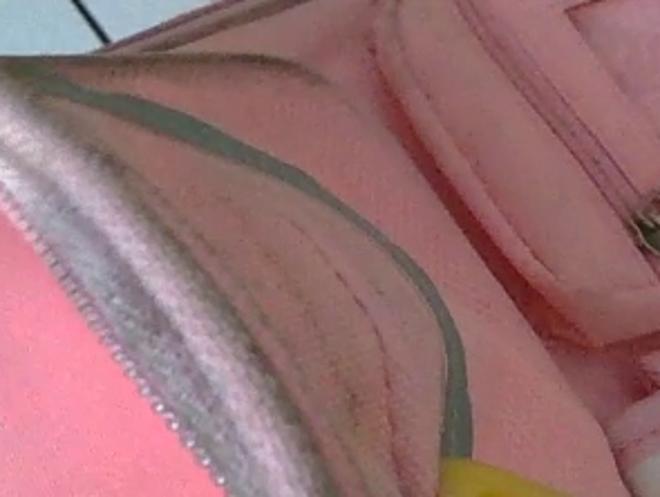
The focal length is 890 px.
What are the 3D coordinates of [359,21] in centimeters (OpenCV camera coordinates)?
(0.9, -6.8, 26.0)

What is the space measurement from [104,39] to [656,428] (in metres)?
0.286

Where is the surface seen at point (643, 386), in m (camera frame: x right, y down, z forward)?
(0.074, 0.032, 0.207)

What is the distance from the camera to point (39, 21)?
391 mm

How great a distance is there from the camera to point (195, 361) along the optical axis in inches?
2.57

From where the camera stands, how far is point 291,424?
61 millimetres

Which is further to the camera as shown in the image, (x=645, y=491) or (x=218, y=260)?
(x=645, y=491)

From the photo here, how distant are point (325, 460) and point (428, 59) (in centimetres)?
19.7

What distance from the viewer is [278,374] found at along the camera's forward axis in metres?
0.064

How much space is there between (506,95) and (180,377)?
0.190 meters

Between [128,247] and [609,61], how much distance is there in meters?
0.201

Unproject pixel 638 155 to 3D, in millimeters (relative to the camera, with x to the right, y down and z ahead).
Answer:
(80, -24, 224)

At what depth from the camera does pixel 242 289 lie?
2.73 inches

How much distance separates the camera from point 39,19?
0.392 m

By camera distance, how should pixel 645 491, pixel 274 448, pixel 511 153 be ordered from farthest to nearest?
pixel 511 153, pixel 645 491, pixel 274 448

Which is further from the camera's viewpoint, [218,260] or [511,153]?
[511,153]

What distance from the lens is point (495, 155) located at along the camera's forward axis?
0.230 m

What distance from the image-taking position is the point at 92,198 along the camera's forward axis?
0.239 ft

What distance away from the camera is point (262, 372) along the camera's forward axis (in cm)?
6.4

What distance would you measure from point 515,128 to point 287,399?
184mm

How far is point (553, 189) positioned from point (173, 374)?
0.174 meters

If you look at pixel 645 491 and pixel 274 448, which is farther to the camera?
pixel 645 491

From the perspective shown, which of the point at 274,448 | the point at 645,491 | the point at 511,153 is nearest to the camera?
the point at 274,448
